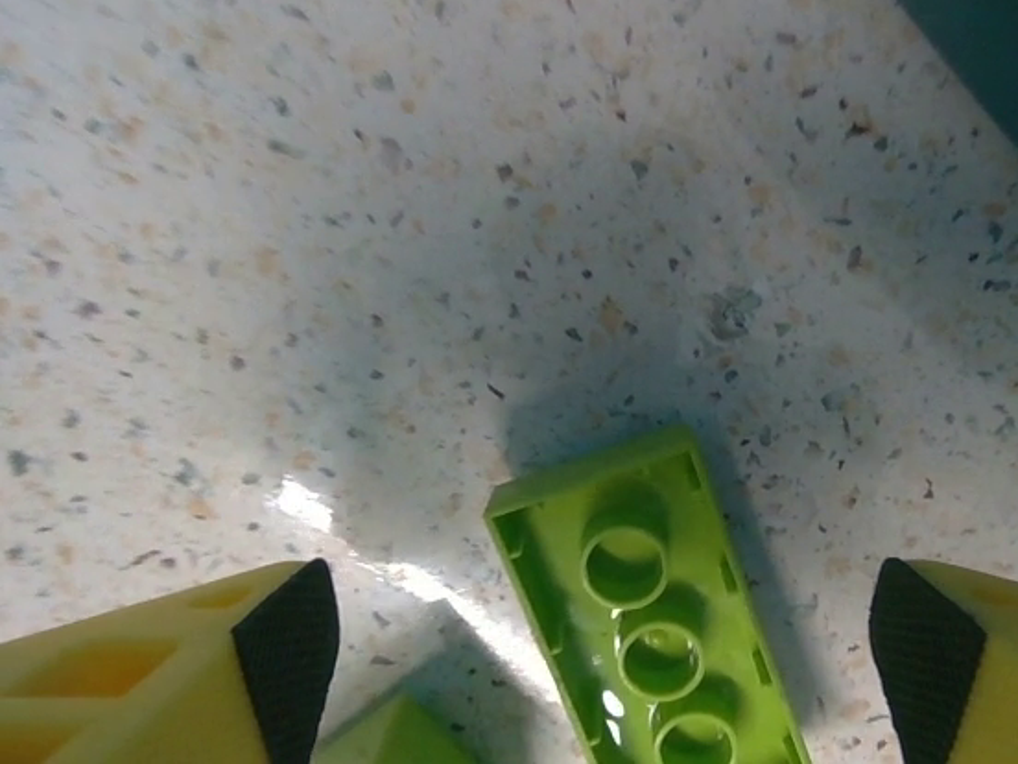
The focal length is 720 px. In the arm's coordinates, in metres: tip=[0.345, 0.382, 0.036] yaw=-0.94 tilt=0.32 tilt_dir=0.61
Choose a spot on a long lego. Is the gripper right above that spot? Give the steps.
Long lego: pixel (646, 608)
Where the gripper would land: (602, 558)
Gap right in the picture ~ 0.006 m
Gap up in the picture ~ -0.009 m
Picture right, in the arm's axes = (cos(yaw), sin(yaw)) = (cos(-0.94), sin(-0.94)) = (0.590, -0.808)
Picture up, in the arm's axes = (-sin(yaw), cos(yaw)) = (0.808, 0.590)
Move = gap right * picture right + gap up * picture up = 0.006 * (0.590, -0.808) + (-0.009) * (0.808, 0.590) = (-0.004, -0.010) m
Goal = tip + move = (0.345, 0.382) + (-0.004, -0.010) = (0.341, 0.372) m
Length of the move = sqrt((-0.004)**2 + (-0.010)**2) = 0.011 m
Lined up (within 0.02 m)? 0.011 < 0.02, so yes
